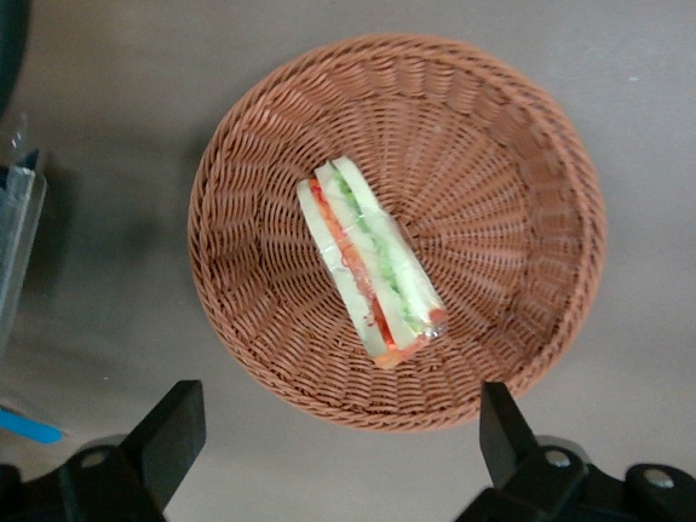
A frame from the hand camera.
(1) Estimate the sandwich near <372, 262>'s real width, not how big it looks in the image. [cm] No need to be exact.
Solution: Just about 5 cm.
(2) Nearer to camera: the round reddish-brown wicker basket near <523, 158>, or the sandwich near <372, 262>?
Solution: The sandwich is the nearer one.
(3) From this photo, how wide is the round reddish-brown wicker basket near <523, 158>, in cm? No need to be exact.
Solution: Close to 29 cm.
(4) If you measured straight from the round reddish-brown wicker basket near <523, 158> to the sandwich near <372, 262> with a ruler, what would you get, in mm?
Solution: It comes to 140 mm.
